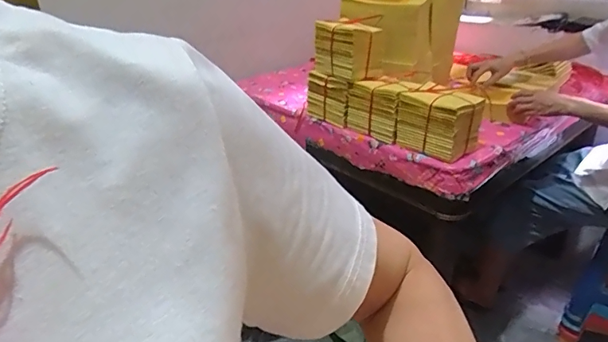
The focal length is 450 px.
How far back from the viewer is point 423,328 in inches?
11.09

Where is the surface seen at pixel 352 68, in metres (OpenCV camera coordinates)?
(0.134, -0.281, 1.240)

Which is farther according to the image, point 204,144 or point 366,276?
point 366,276

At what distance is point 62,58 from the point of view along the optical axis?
0.549ft

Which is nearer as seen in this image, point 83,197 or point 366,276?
point 83,197

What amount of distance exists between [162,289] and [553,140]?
1.590 m

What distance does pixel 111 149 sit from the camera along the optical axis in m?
0.164

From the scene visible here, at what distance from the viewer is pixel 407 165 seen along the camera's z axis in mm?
1177

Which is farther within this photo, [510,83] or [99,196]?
[510,83]

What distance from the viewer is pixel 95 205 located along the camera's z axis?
154mm

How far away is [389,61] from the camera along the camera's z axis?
1280mm

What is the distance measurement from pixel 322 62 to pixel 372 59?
0.478 ft

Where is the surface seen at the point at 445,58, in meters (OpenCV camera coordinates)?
(0.457, -0.365, 1.463)

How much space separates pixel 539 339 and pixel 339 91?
118.9cm

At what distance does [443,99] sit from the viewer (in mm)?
1107

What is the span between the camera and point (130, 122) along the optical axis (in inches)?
6.74

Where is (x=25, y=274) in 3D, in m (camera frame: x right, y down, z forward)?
(-0.082, 0.031, 0.134)

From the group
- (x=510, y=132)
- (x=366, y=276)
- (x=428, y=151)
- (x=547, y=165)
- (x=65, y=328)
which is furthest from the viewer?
(x=547, y=165)

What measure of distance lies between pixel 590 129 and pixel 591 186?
296 millimetres

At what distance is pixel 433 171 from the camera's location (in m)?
1.115

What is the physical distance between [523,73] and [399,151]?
651 millimetres

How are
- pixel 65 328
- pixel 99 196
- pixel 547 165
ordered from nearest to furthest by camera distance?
pixel 65 328, pixel 99 196, pixel 547 165

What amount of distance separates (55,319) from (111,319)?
0.016 meters
